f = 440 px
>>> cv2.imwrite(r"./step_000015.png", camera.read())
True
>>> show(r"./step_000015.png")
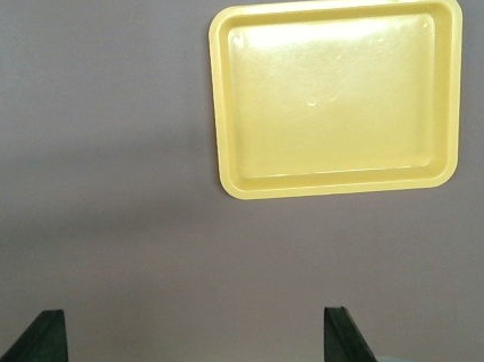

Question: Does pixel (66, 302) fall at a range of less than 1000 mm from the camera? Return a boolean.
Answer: true

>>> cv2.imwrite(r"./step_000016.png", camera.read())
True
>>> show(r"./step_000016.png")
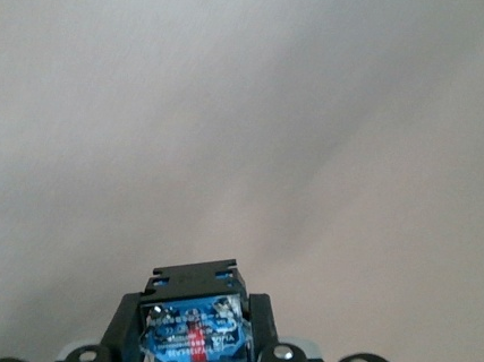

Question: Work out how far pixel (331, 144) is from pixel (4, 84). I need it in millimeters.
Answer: 192 mm

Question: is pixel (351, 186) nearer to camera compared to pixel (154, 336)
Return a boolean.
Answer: false

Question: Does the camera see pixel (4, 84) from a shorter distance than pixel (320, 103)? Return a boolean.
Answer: true

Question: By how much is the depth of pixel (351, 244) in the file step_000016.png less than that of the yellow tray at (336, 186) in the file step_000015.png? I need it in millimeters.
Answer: 331 mm

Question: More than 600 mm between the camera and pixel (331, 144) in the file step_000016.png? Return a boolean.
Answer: false

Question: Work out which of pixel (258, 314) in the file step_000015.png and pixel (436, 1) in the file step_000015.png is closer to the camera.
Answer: pixel (436, 1) in the file step_000015.png

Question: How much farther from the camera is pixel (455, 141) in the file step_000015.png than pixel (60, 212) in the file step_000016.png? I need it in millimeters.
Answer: 365 mm

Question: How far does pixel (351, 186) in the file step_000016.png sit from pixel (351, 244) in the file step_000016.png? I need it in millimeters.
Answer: 40 mm

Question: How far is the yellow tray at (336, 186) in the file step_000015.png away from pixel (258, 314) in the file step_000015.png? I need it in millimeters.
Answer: 241 mm

